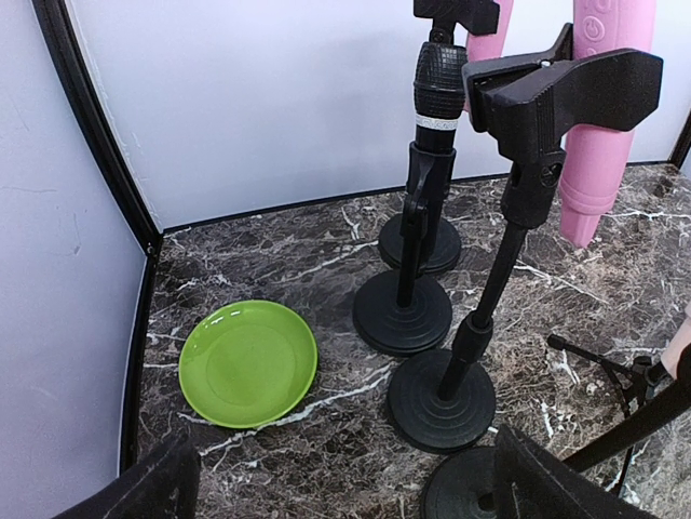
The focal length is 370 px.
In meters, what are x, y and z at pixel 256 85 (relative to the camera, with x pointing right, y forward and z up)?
(-0.104, 0.438, 0.227)

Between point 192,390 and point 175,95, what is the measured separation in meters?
0.364

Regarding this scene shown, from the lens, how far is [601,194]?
140 millimetres

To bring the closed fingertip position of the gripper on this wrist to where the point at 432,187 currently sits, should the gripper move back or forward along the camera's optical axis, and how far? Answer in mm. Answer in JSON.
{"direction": "forward", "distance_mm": 208}

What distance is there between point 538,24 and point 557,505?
0.587 metres

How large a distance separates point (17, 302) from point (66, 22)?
1.085ft

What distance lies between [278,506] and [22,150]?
42.7 centimetres

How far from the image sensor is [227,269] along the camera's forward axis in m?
0.478

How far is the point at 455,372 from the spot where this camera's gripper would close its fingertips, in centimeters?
20.8

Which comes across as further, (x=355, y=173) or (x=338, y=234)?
(x=355, y=173)

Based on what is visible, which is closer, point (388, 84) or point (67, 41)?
point (67, 41)

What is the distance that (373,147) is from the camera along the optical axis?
53.4cm

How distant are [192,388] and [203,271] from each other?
177 mm

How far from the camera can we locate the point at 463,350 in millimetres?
243

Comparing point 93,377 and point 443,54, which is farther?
point 93,377

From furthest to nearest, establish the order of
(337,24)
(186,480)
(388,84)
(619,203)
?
1. (619,203)
2. (388,84)
3. (337,24)
4. (186,480)

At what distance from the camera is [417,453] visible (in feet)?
1.006

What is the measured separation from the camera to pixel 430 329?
1.242ft

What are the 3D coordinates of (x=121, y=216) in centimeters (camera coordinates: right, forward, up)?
(-32.7, 49.6, 6.7)

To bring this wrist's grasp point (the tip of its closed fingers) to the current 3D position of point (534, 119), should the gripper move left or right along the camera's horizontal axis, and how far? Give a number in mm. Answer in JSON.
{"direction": "right", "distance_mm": 61}

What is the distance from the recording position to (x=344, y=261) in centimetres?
47.3

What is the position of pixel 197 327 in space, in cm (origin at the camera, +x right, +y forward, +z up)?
(-15.7, 39.4, -7.4)

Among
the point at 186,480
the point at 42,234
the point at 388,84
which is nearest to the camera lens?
the point at 186,480

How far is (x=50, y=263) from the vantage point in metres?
0.310

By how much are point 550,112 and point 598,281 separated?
1.421ft

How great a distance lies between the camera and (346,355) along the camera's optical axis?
38.5 cm

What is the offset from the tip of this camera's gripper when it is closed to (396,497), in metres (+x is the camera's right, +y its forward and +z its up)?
(0.051, 0.188, -0.156)
